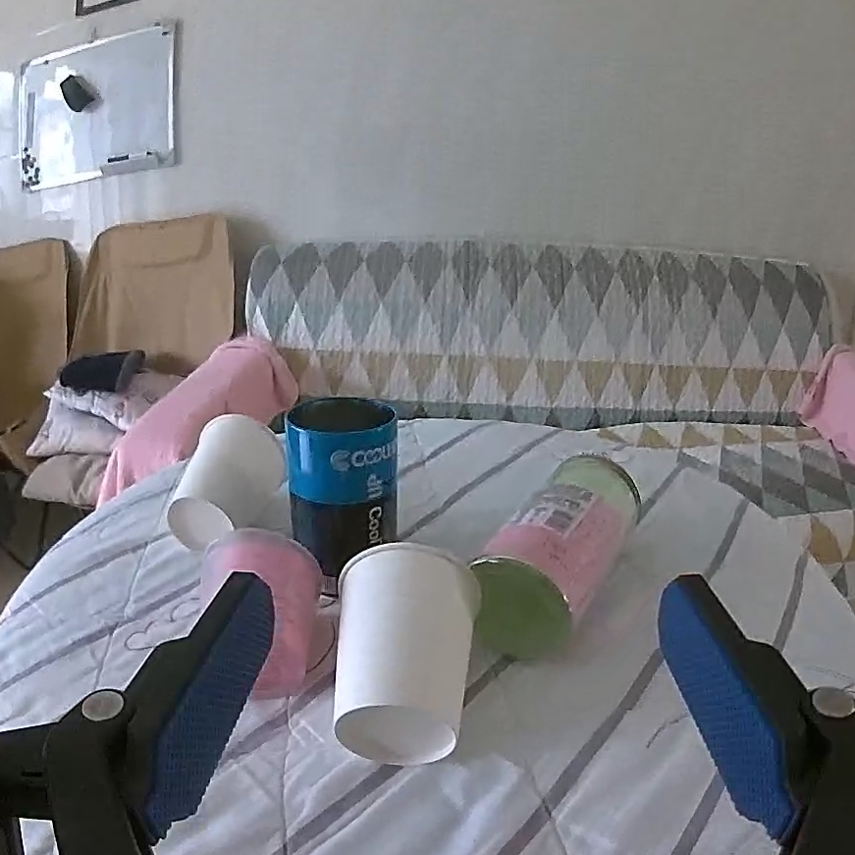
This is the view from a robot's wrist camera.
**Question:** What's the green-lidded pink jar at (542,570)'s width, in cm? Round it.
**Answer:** 6

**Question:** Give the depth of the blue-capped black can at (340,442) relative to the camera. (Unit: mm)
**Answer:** 310

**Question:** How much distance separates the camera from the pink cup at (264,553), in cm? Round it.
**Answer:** 29

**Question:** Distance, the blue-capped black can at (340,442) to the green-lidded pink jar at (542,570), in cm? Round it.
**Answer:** 12

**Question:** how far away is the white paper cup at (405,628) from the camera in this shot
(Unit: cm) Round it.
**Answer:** 25

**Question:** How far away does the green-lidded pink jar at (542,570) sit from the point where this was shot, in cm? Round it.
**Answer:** 28

